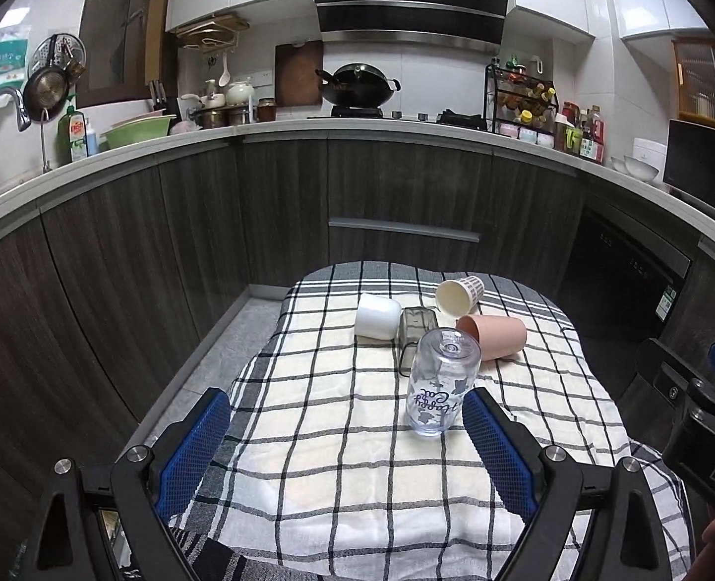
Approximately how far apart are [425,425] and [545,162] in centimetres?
105.2

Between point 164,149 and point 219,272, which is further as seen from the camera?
point 219,272

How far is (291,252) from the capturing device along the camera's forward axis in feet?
4.18

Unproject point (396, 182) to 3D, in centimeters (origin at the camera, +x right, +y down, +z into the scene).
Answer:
(14.5, -39.5, 105.8)

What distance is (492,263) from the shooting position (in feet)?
3.75

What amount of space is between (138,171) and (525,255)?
1.35 m

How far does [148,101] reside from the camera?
103.4 cm

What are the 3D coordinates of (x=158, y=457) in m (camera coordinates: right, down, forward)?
(-0.054, 0.045, 0.060)

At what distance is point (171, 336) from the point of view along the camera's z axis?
0.84 metres

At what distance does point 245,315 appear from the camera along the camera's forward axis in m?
1.33

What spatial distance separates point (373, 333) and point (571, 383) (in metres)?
0.35

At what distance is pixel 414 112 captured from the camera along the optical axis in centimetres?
137.8

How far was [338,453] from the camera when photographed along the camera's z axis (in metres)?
0.31

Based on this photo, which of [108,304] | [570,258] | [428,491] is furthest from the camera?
[570,258]

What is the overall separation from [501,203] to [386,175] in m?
0.44

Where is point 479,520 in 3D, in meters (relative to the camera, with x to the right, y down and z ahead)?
(0.131, 0.235, 0.231)

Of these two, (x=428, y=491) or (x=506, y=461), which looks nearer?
(x=506, y=461)

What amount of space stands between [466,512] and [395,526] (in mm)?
77

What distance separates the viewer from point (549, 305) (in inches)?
23.51

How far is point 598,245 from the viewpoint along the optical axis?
31.97 inches

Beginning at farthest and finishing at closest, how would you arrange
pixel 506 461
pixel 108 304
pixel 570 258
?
pixel 570 258 → pixel 108 304 → pixel 506 461

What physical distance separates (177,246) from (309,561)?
0.91m

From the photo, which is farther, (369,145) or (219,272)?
(219,272)
